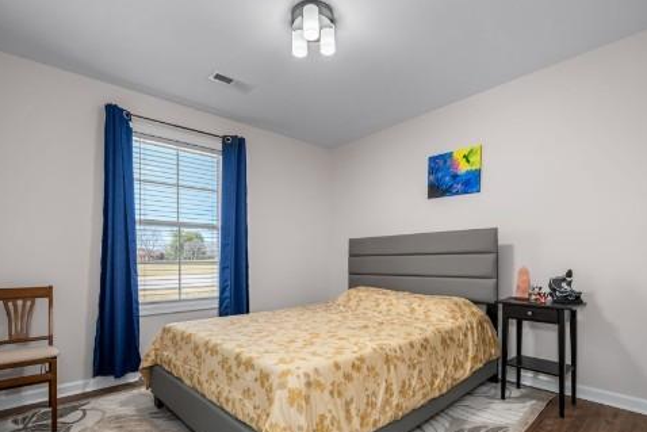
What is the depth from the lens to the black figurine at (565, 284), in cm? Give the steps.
Opposite edges: (568, 269), (568, 304)
Real size across the view: about 27.5 cm
Size in pixels = 304 - 269 = 35 px
Focal length: about 340 px
Distance from the camera = focal length * real size / size in pixels = 340 * 27.5 / 35 = 267.1 cm
